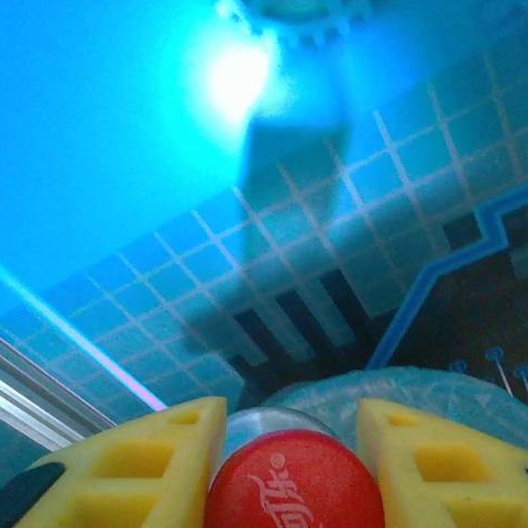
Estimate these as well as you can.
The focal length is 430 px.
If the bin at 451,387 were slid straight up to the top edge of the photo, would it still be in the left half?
No.
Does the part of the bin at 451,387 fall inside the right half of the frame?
Yes.
